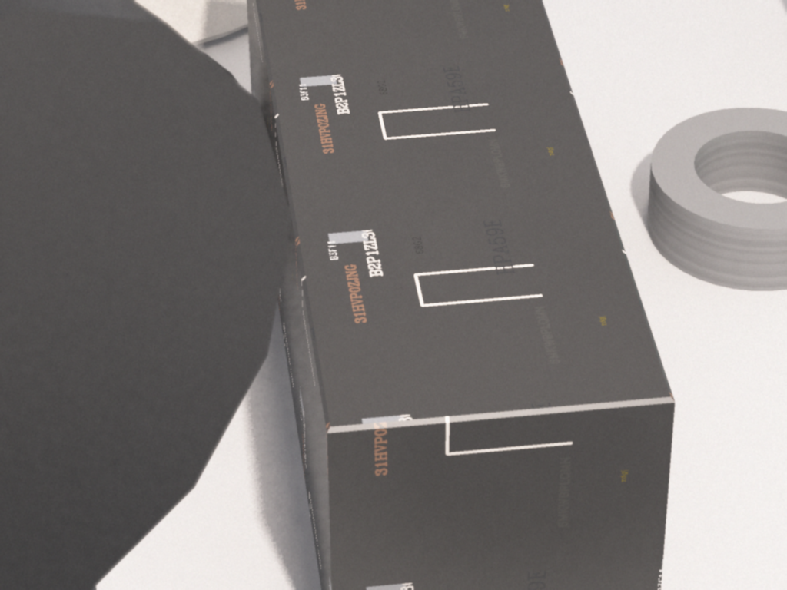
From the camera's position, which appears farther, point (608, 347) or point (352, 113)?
point (352, 113)

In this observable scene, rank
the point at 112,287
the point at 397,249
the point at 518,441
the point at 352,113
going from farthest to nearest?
the point at 352,113 > the point at 397,249 > the point at 518,441 > the point at 112,287

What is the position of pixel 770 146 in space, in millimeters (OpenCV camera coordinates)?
(97, -38, 675)

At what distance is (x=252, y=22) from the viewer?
25.88 inches

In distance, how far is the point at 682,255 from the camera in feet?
2.15

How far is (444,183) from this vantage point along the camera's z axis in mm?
571

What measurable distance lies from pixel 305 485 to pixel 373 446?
87 mm

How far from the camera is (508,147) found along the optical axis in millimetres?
582

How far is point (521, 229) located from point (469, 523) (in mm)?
68

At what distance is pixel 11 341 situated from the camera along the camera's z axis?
329mm

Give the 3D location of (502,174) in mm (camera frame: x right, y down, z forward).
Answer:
(24, -26, 573)

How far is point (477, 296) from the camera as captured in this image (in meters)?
0.54

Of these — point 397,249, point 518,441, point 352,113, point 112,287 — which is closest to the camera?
point 112,287

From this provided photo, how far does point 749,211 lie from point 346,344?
0.16 m

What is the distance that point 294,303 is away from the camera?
577 millimetres

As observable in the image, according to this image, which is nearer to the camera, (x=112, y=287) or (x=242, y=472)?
(x=112, y=287)

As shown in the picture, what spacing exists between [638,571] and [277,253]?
0.21 m

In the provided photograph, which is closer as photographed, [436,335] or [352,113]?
[436,335]

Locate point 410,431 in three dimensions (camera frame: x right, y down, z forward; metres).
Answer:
(0.003, 0.026, 0.509)

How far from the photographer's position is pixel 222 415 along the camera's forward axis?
36.3 cm

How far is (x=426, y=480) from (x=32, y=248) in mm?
204

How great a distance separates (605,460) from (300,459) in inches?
4.08

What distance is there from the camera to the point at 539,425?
512 mm
